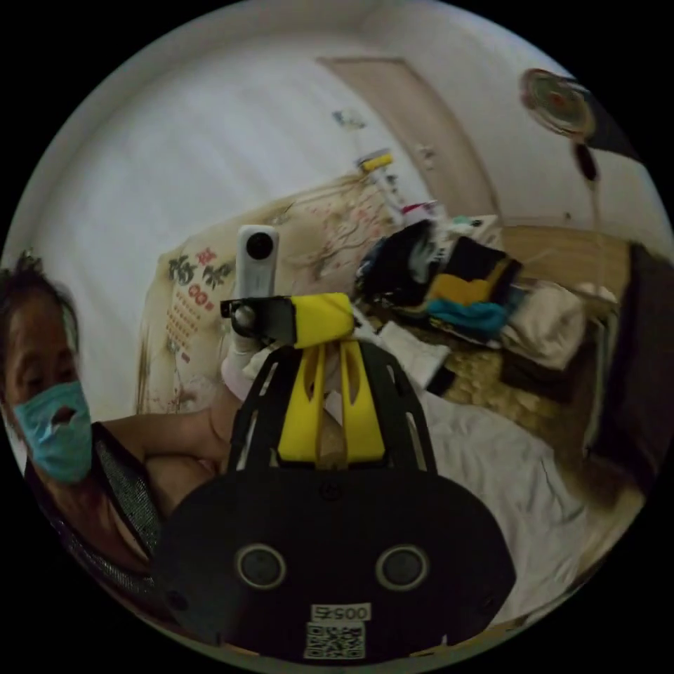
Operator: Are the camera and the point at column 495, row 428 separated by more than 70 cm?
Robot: No
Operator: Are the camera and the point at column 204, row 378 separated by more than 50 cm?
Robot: Yes
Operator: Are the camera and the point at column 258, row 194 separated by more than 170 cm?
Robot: No
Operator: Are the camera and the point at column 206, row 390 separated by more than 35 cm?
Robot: Yes
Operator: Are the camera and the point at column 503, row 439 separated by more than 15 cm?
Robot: Yes
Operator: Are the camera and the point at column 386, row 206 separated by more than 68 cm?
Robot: Yes
